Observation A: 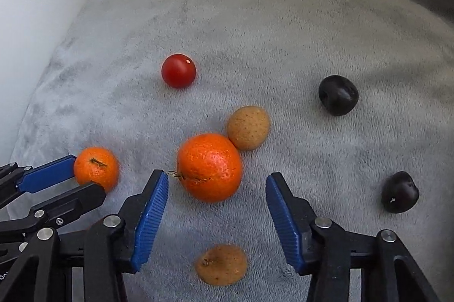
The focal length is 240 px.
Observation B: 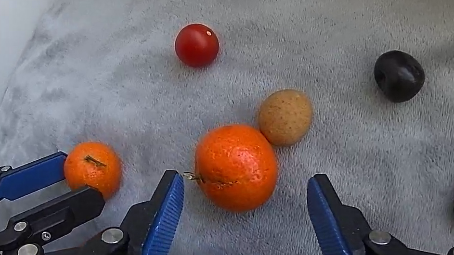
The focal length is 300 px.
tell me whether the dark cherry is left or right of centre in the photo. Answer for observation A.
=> right
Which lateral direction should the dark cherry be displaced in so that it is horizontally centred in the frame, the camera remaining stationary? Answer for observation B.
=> left
